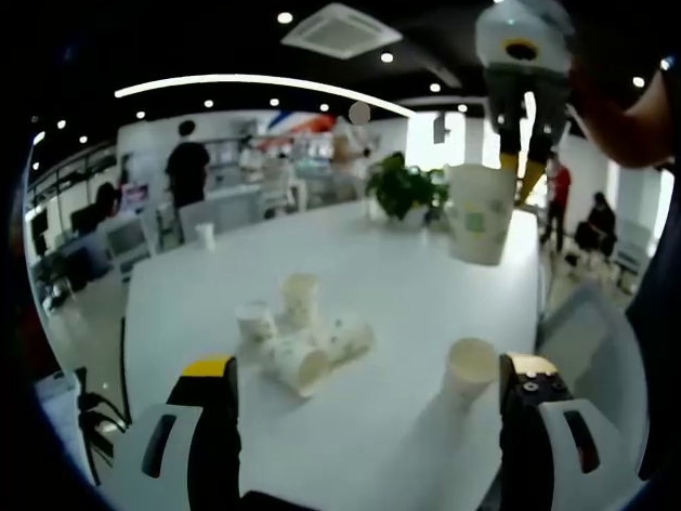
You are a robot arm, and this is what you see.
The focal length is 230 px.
How far is the surface at (432, 169) to the surface at (253, 340)?
A: 187.5 centimetres
B: 41.0 centimetres
C: 87.7 centimetres
C
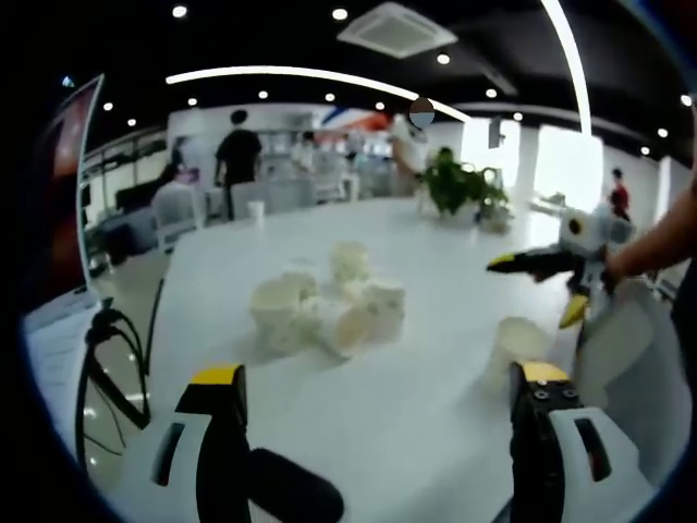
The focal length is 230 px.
How far is the surface at (370, 124) to the surface at (370, 312)?
A: 1100.9 centimetres
B: 607.2 centimetres
C: 1996.2 centimetres
B
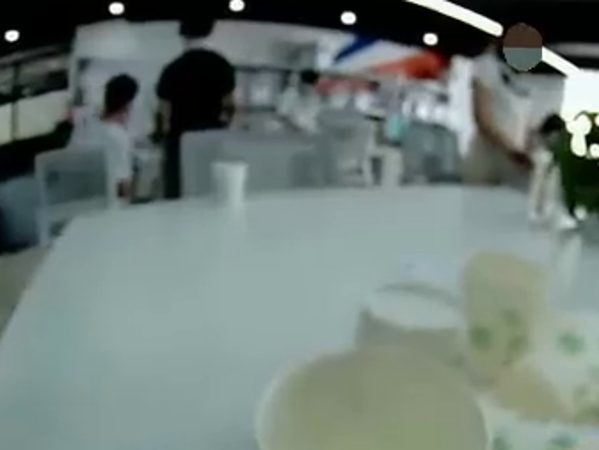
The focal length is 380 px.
How far is the surface at (121, 38) to the surface at (73, 417)?
A: 1053.1 centimetres
B: 722.1 centimetres
C: 1535.8 centimetres
D: 495.2 centimetres
D
